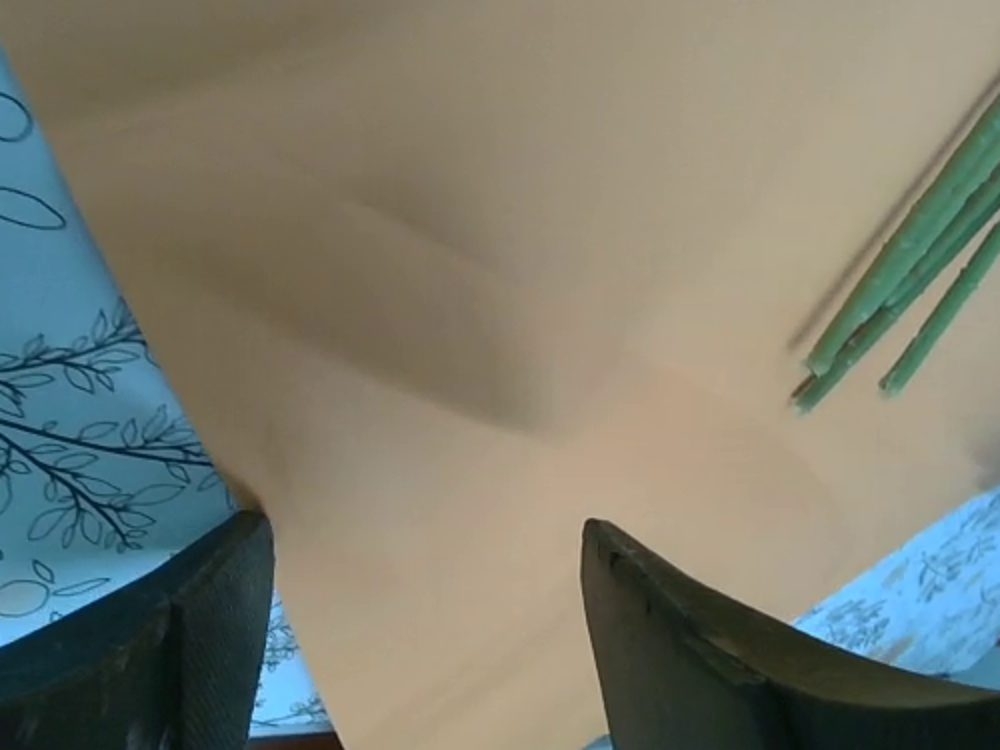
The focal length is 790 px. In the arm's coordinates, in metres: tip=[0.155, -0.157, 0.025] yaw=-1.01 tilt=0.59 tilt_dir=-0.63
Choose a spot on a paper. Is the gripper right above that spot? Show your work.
Paper: at (477, 241)
Going straight down, the gripper lands at: (381, 479)
Offset right in the image ~ 0.019 m
Offset up in the image ~ 0.049 m
Image right, in the arm's axes = (cos(yaw), sin(yaw)) = (cos(-1.01), sin(-1.01)) = (0.532, -0.847)
Image up, in the arm's axes = (-sin(yaw), cos(yaw)) = (0.847, 0.532)
Move = offset right * image right + offset up * image up = 0.019 * (0.532, -0.847) + 0.049 * (0.847, 0.532) = (0.052, 0.010) m
New position = tip + move = (0.155, -0.157) + (0.052, 0.010) = (0.207, -0.147) m
Distance to move = sqrt(0.052**2 + 0.010**2) = 0.053 m
Lined up (within 0.02 m)? 0.053 >= 0.02, so no
